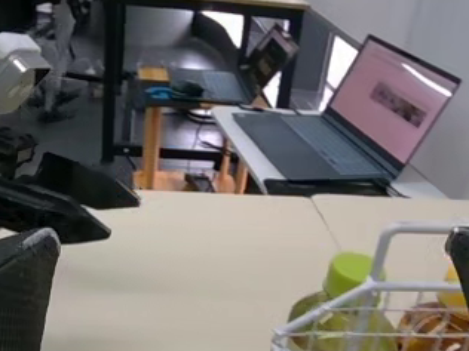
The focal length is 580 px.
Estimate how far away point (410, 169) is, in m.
1.209
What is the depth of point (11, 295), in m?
0.080
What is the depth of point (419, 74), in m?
1.131
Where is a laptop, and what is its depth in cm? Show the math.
Pixel: (391, 99)
Edges: (277, 168), (444, 71)
Size in pixels = sqrt((444 - 277)**2 + (168 - 71)**2) = 193 px
True size ~ 36.6 cm
Depth = focal length * true size / size in pixels = 580 * 36.6 / 193 = 110.0 cm
